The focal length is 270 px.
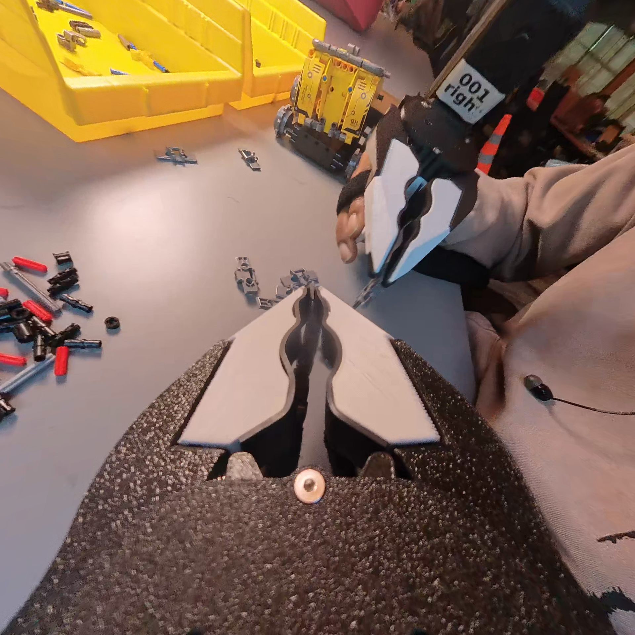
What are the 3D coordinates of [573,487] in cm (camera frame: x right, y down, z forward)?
(16.2, 10.8, 16.9)

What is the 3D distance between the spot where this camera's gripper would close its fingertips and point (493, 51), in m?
0.184

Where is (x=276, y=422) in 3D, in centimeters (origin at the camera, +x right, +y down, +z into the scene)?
(-1.0, 2.7, 6.8)

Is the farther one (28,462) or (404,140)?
(404,140)

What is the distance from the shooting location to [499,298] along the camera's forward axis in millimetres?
462

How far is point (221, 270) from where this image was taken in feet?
0.730

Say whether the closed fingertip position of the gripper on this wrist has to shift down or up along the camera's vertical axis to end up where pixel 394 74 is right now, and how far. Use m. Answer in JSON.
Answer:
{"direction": "up", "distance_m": 0.619}

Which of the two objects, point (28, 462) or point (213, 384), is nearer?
point (213, 384)

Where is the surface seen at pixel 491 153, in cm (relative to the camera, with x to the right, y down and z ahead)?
(128.8, -121.2, 197.0)

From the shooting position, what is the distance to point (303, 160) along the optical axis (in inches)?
14.73

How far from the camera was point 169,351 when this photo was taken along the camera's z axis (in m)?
0.172

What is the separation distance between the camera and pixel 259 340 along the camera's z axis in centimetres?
9.7

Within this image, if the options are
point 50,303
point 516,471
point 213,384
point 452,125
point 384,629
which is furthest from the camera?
point 452,125

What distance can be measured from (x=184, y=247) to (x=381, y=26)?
1338 mm

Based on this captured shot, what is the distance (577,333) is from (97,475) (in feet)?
1.098

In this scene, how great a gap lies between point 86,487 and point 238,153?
1.116 ft

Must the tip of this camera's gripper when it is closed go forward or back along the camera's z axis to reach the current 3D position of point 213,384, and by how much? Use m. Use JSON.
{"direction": "back", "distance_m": 0.074}

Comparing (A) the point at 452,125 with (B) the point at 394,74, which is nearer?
(A) the point at 452,125

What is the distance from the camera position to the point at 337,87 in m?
0.326

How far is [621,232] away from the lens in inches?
10.44

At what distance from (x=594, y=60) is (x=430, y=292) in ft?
22.570

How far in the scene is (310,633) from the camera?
0.037 meters

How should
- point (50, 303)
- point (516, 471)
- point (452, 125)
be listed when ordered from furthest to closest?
point (452, 125) → point (50, 303) → point (516, 471)

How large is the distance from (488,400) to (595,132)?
4.853 metres

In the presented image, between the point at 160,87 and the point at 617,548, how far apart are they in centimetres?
46.1

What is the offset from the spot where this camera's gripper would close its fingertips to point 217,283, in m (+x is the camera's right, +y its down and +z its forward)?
(-0.080, -0.013, 0.061)

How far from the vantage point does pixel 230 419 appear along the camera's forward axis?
0.069 metres
